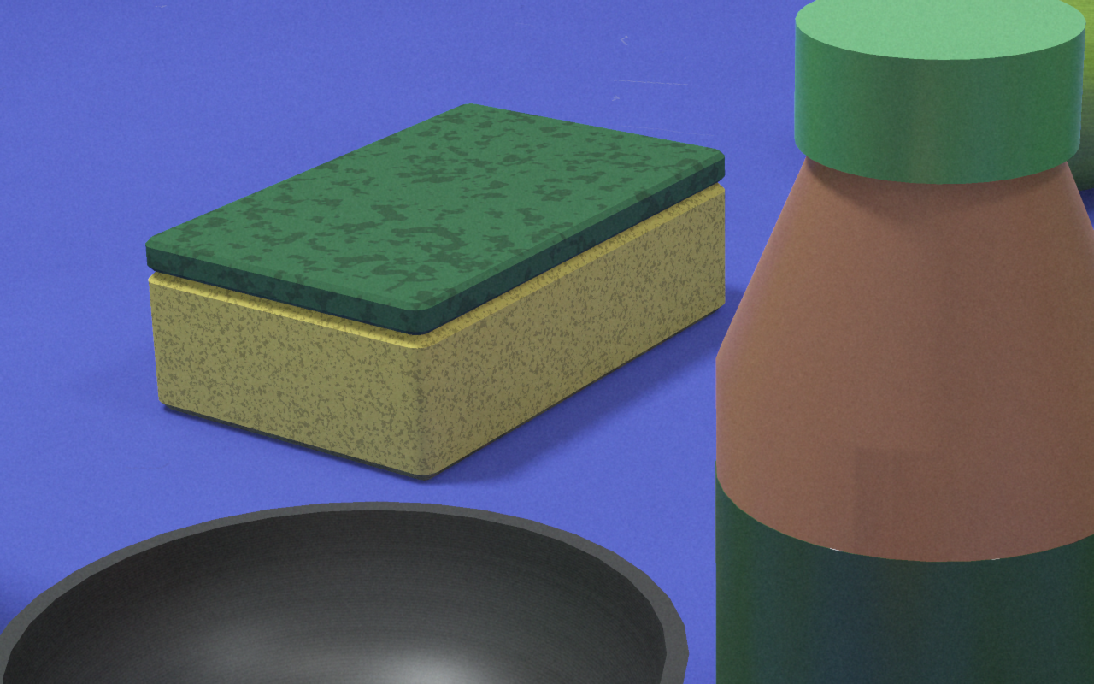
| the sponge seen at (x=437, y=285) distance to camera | 47.9 centimetres |
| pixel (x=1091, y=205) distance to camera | 61.1 centimetres |
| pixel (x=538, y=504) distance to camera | 47.5 centimetres |
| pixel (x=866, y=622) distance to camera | 28.8 centimetres |
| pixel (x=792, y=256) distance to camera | 28.9 centimetres |
